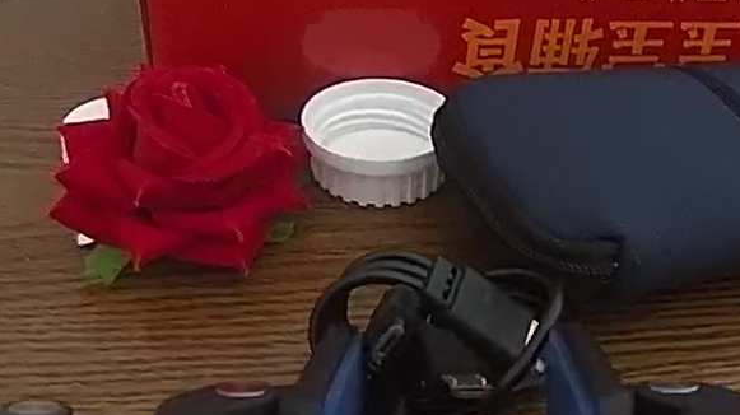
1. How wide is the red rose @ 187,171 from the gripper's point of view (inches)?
2.2 in.
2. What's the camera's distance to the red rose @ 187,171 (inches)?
8.1 in.
